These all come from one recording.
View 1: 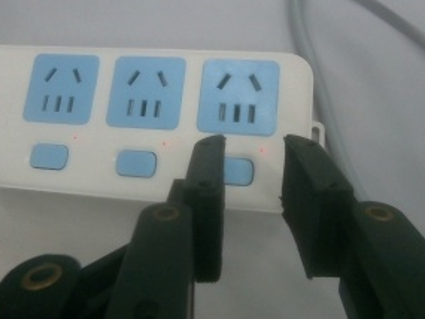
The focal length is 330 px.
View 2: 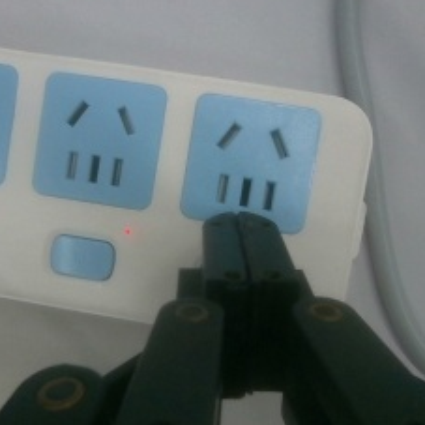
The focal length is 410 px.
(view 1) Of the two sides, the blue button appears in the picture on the left.
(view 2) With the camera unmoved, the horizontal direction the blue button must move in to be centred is right.
